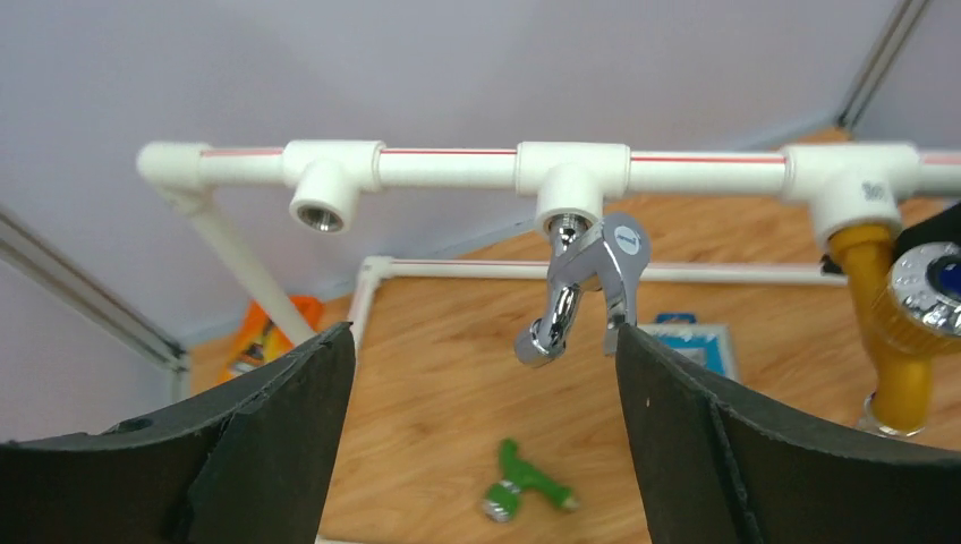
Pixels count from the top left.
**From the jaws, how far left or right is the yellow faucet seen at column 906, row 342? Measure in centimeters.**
16.5 cm to the right

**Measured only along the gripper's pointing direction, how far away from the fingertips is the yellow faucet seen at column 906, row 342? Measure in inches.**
0.8 in

